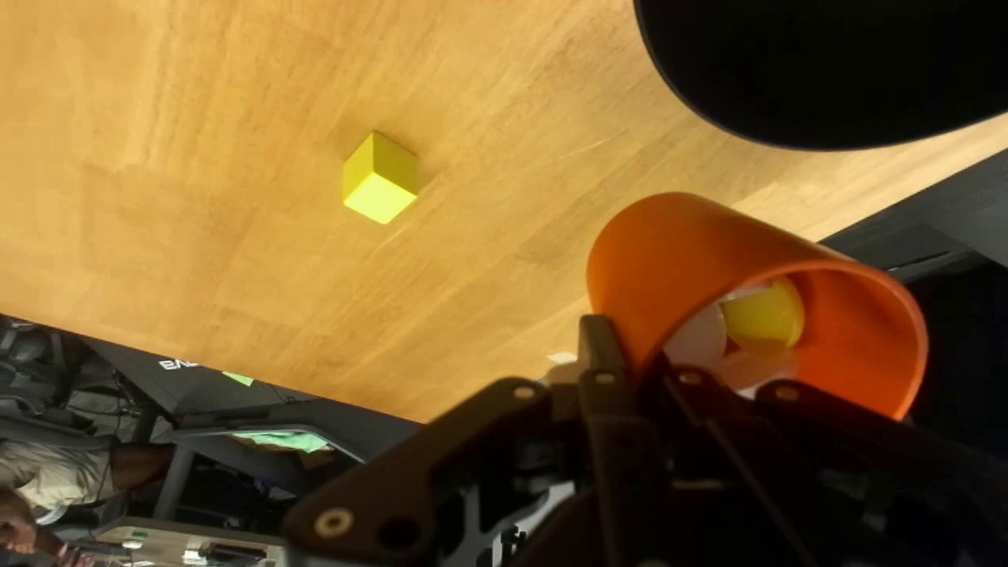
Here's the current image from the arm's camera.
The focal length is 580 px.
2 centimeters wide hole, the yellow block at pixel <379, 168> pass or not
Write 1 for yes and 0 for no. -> 0
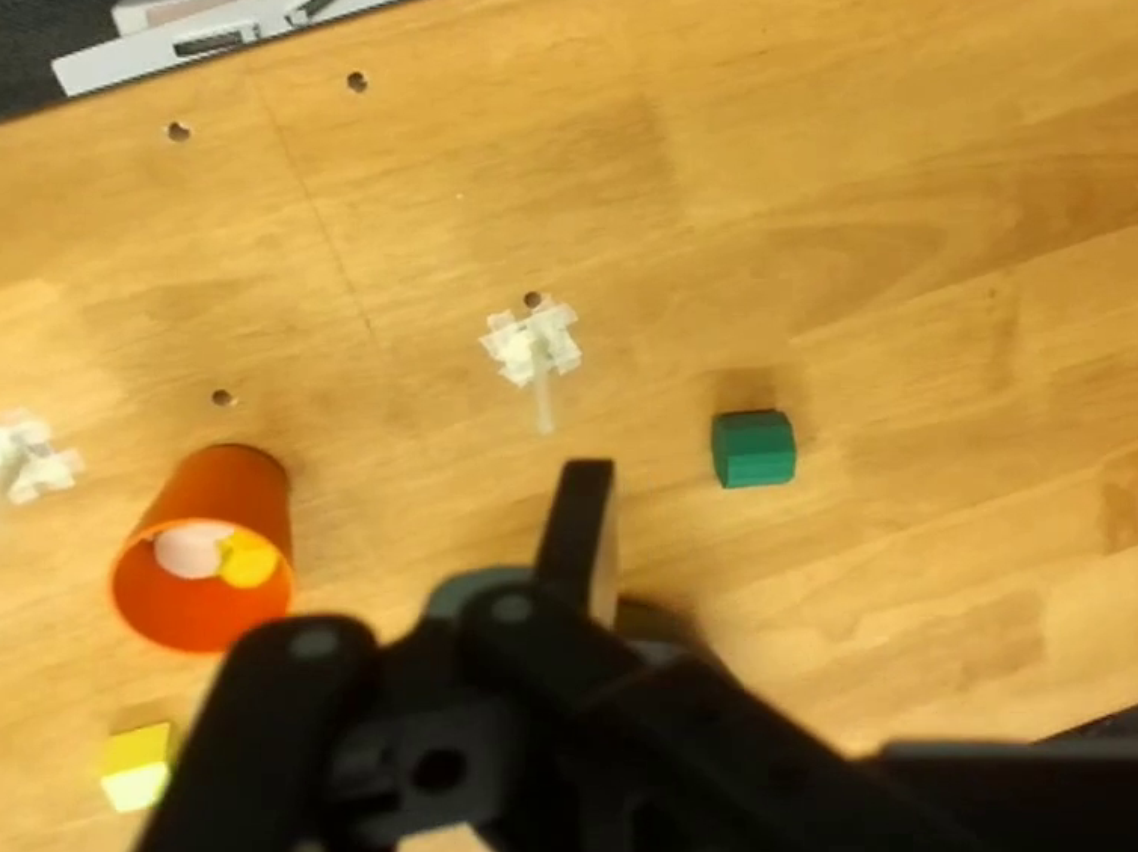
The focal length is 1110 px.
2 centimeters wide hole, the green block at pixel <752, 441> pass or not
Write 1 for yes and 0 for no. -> 0
